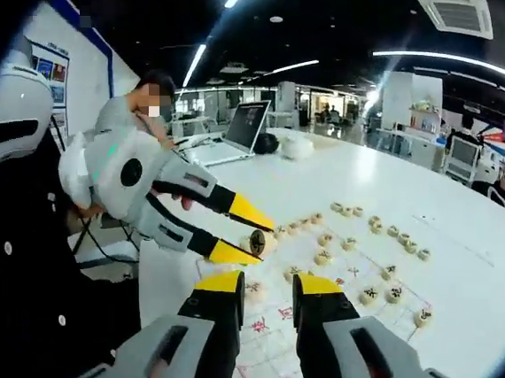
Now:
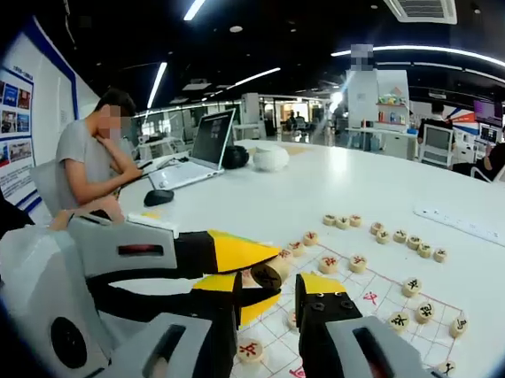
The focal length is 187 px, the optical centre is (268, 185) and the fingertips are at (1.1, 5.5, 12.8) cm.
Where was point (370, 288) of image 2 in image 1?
[355, 264]
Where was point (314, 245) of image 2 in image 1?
[319, 224]
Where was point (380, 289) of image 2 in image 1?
[363, 266]
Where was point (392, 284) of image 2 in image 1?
[374, 266]
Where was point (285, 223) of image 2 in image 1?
[299, 204]
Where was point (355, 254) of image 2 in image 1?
[350, 236]
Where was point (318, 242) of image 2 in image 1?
[322, 222]
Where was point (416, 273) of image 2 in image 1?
[397, 262]
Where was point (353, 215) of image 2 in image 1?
[358, 207]
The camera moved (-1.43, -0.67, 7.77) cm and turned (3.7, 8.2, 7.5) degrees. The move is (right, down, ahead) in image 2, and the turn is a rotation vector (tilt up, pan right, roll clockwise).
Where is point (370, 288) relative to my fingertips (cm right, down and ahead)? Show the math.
Match in image 1: (355, 264)
Lens distortion: too large to triangulate
Depth by eye ≈ 18.6 cm
Right of the camera ≈ 13.0 cm
Down from the camera ≈ 13.1 cm
Offset = (right, down, depth) - fingertips = (13.0, 13.1, 18.6) - (1.1, 5.5, 12.8) = (11.9, 7.6, 5.8) cm
Between the fingers? no
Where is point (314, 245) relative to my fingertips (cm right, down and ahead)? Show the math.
Match in image 1: (319, 224)
Lens distortion: small
Without the rotation = (319, 224) rotated by (-3.7, -8.2, -7.5) degrees = (297, 230)
Parallax in x = 297 - 314 = -17 px
Pixels from centre = 297 - 268 = 29 px
Depth = (focal length × move right - pixels from centre × move ahead) / parallax = (187 × (-1.43) - 29 × 7.77) / (-17) = (-267.41 - 225.33) / (-17) = -492.74 / (-17) = 29.0 cm
Right of the camera ≈ 7.6 cm
Down from the camera ≈ 9.9 cm
Offset = (right, down, depth) - fingertips = (7.6, 9.9, 29.0) - (1.1, 5.5, 12.8) = (6.5, 4.4, 16.2) cm
Between the fingers? no
